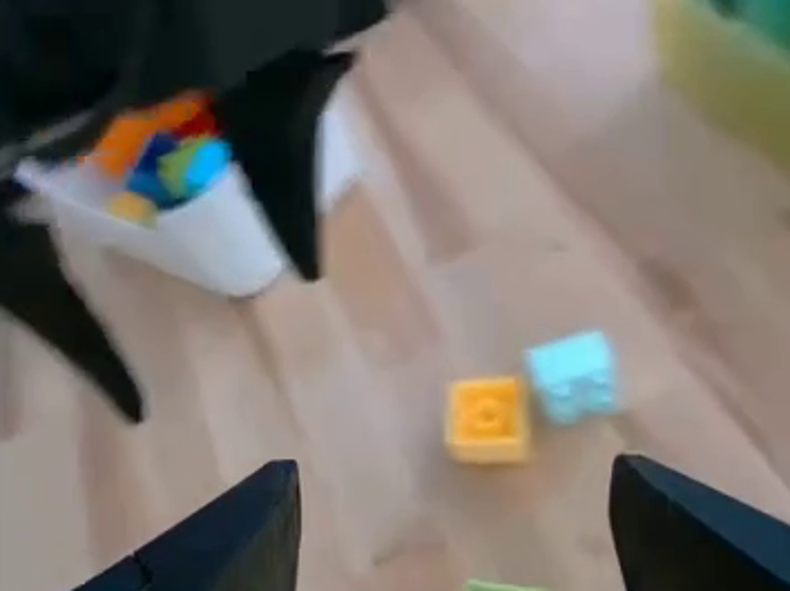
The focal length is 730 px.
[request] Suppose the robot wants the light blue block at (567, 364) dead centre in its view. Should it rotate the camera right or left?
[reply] right
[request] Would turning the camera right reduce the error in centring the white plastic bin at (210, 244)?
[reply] no
